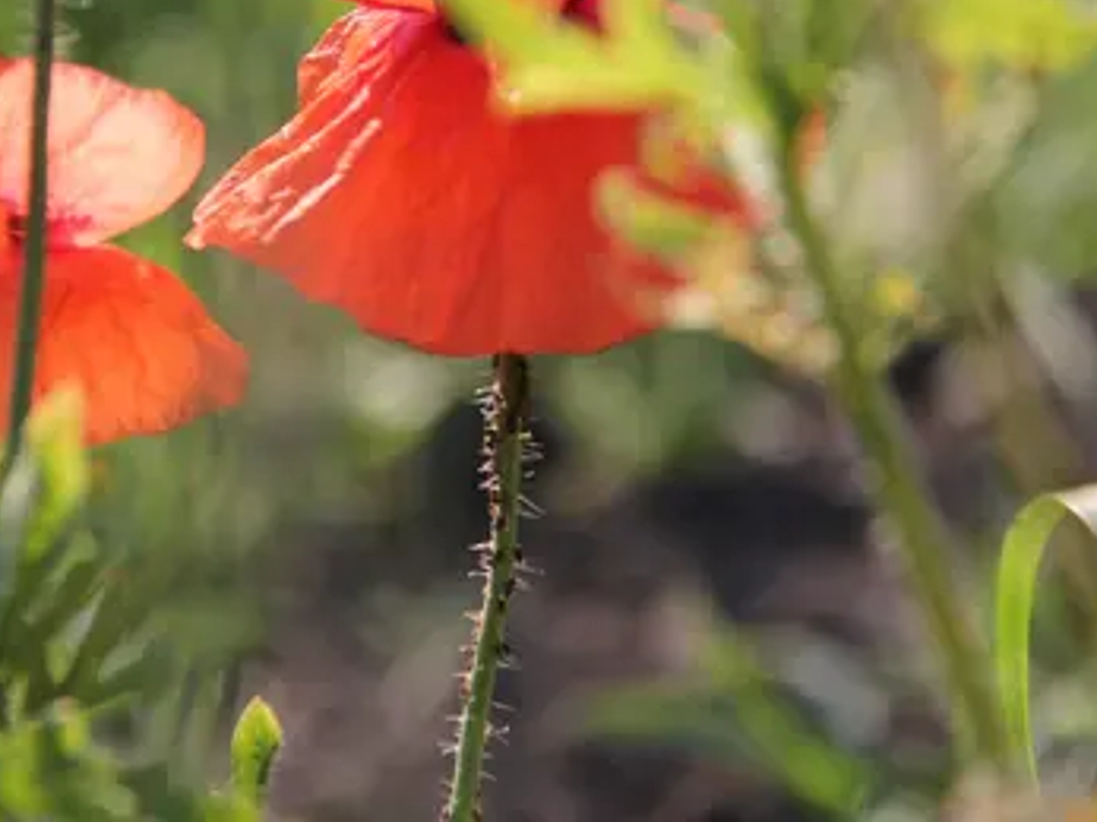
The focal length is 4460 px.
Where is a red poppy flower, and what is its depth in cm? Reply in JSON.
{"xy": [425, 99], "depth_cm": 50.3}
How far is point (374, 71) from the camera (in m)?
0.513
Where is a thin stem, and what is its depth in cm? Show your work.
Location: (902, 485)
Endpoints: (788, 156), (997, 763)
Size in the image = √((997 − 788)² + (763 − 156)²) = 642 px
True size ≈ 7.0 cm
Distance from the camera = focal length × true size / size in the image = 4460 × 7.0 / 642 = 48.6 cm
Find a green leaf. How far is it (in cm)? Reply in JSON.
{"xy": [561, 42], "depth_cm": 43.1}
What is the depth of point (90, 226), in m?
0.533
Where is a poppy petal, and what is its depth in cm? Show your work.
Location: (444, 200)
Endpoints: (254, 150), (728, 207)
Size in the image = √((728 − 254)² + (207 − 150)²) = 477 px
True size ≈ 5.3 cm
Distance from the camera = focal length × true size / size in the image = 4460 × 5.3 / 477 = 49.6 cm
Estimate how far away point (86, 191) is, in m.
0.534
